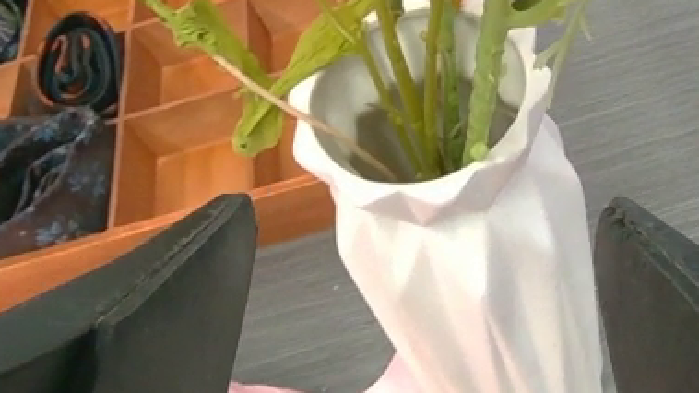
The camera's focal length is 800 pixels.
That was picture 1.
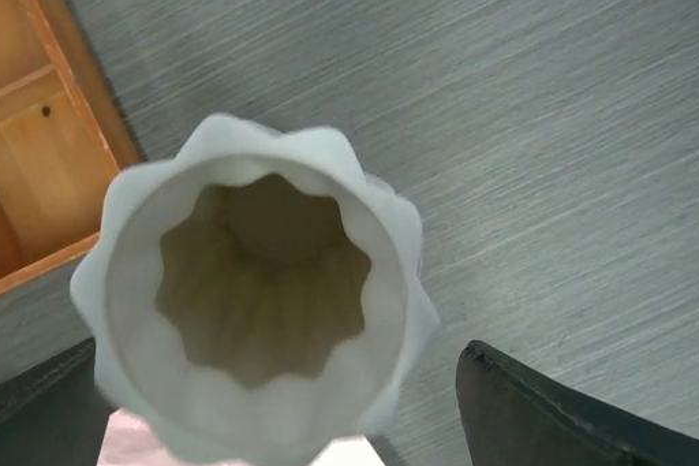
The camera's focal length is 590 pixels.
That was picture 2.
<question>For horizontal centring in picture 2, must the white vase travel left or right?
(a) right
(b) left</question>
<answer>(a) right</answer>
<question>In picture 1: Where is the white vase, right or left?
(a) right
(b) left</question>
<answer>(a) right</answer>
